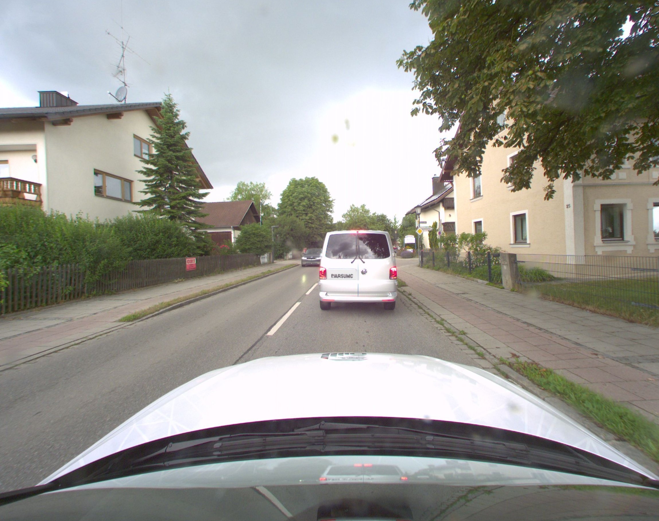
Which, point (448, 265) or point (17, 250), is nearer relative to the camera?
point (17, 250)

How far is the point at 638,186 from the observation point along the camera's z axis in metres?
9.71

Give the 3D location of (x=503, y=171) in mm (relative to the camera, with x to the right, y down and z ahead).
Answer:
(4350, -2201, 6670)

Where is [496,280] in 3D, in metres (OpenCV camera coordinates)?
(5.98, 0.70, 9.79)

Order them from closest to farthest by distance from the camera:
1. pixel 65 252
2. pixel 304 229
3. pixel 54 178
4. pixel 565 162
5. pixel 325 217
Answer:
pixel 565 162 → pixel 65 252 → pixel 54 178 → pixel 304 229 → pixel 325 217

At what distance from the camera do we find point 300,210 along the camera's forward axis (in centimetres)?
4730

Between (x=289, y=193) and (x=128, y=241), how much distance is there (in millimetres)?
38147

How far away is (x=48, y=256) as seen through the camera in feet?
27.8

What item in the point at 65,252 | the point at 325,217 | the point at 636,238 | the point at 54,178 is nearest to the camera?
the point at 65,252

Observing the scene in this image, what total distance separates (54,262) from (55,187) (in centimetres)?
594

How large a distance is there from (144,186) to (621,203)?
924 inches

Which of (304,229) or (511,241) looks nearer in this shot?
(511,241)

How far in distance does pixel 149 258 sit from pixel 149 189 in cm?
439

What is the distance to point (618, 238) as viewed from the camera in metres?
9.94

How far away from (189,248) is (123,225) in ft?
9.29

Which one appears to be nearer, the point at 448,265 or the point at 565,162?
the point at 565,162

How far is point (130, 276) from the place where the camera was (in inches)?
401

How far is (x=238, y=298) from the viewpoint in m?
8.94

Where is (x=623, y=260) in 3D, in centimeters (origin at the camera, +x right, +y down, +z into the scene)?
(1085, -2, 986)

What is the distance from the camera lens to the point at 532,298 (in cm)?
700

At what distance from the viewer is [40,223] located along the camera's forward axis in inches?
350

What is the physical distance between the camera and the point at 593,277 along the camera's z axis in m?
9.52

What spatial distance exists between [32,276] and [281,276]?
9.78 m
